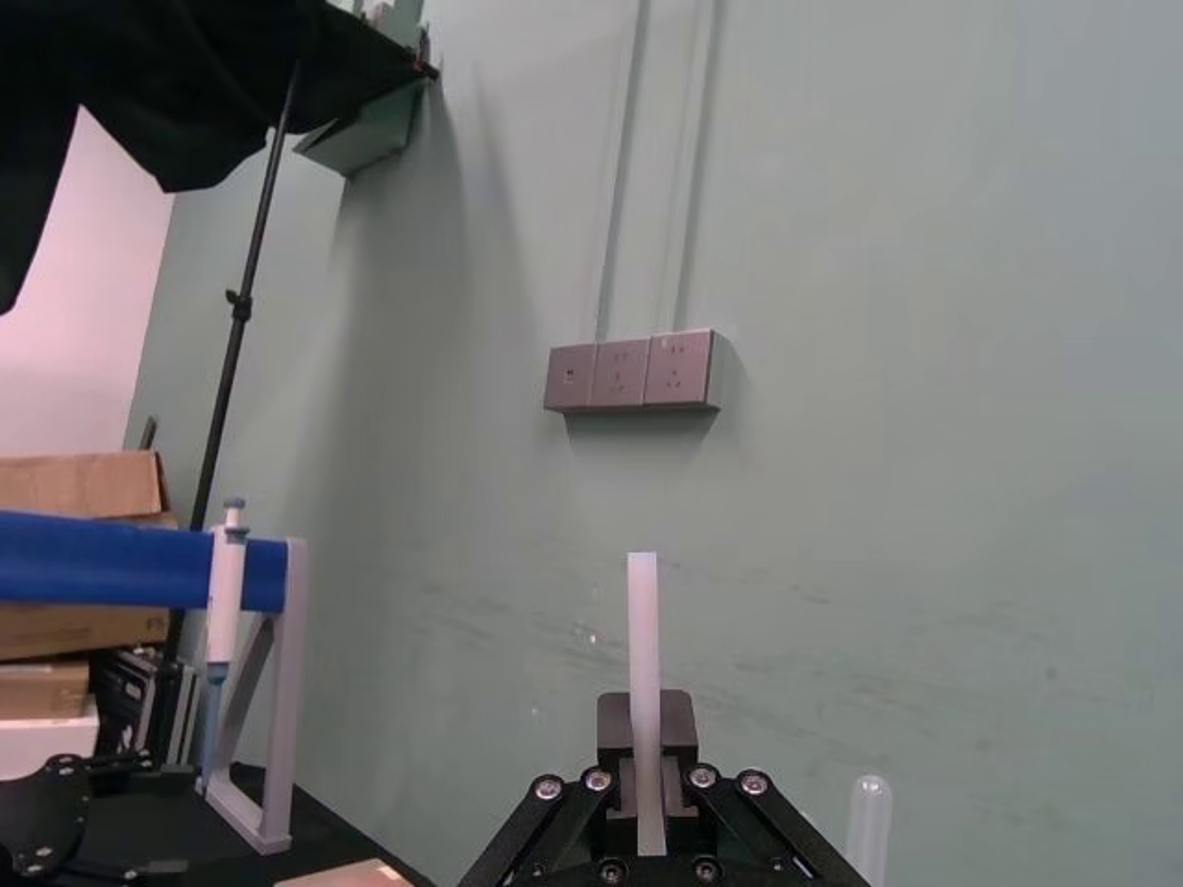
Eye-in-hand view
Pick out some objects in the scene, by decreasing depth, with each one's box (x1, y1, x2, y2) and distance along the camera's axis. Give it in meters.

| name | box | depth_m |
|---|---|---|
| cardboard box | [0, 451, 176, 662] | 1.675 |
| cardboard box | [0, 660, 89, 719] | 1.553 |
| black cloth | [0, 0, 420, 314] | 1.312 |
| wall power socket | [543, 329, 725, 414] | 0.874 |
| black cloth | [79, 765, 433, 887] | 0.645 |
| white pipette | [201, 499, 248, 789] | 0.643 |
| blue pipette stand | [0, 512, 307, 854] | 0.560 |

